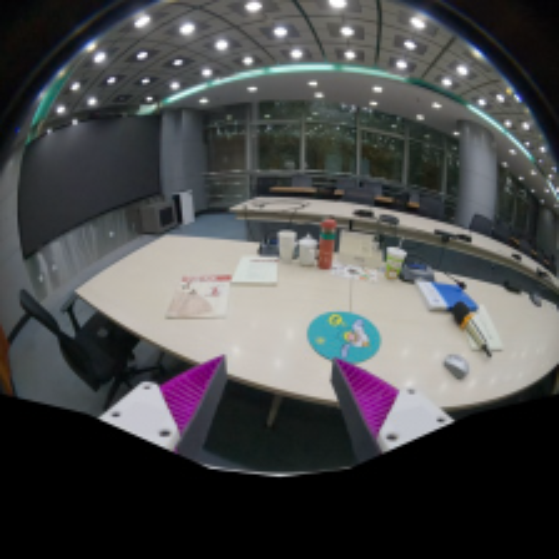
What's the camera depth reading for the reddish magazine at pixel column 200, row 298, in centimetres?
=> 77
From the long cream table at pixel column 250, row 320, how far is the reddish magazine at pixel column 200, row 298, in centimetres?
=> 23
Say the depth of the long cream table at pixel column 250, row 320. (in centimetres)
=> 67
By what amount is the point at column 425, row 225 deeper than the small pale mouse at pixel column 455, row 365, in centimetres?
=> 148
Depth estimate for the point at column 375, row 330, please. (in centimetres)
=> 62
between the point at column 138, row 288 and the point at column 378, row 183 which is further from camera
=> point at column 378, row 183
